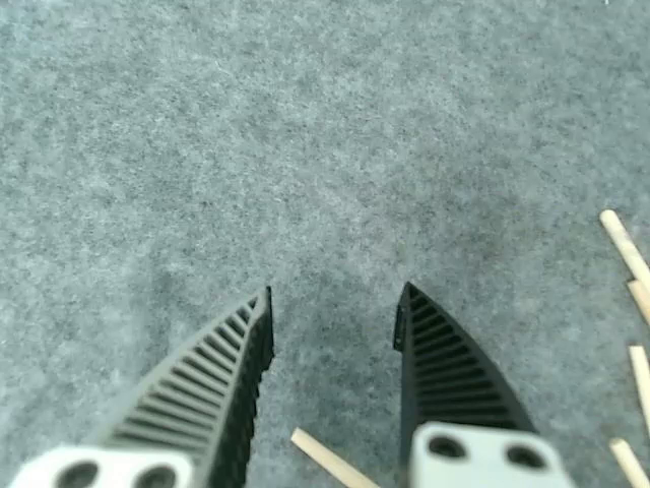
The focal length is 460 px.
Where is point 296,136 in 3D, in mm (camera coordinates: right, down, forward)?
(-10, -39, 161)

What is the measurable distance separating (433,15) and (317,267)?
107mm

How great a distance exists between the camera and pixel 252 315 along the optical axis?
0.369ft

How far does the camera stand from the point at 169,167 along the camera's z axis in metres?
0.15

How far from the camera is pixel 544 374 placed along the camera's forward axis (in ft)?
0.50

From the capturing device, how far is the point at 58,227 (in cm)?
14.8

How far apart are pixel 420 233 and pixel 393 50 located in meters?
0.07

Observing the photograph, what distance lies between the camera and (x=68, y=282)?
0.14 metres

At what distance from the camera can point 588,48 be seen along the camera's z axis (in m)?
0.18

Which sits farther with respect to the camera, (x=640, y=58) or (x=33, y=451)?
(x=640, y=58)

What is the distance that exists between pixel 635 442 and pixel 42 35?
24.4cm

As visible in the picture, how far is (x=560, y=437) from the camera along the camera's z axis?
149 millimetres

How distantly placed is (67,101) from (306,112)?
81 mm

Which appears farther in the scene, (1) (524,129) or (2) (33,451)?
(1) (524,129)

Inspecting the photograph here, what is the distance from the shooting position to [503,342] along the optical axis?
0.15 m

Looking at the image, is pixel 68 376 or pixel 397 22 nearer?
pixel 68 376

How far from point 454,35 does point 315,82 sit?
0.187 ft

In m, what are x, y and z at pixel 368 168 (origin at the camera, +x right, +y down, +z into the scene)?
(0.016, -0.028, 0.161)

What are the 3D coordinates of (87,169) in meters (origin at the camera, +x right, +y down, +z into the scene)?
(-0.078, -0.026, 0.153)

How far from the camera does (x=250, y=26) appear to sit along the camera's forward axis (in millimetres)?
169

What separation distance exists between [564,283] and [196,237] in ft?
0.41
